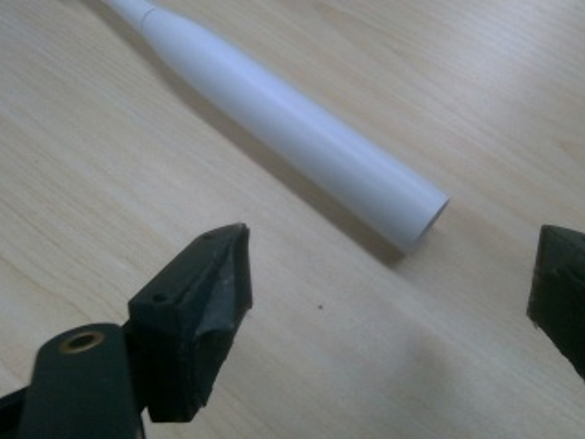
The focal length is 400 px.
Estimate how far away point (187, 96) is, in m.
0.178
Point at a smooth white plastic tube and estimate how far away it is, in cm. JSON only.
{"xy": [388, 196], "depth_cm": 13.6}
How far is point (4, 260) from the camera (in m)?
0.135
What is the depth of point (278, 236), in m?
0.154
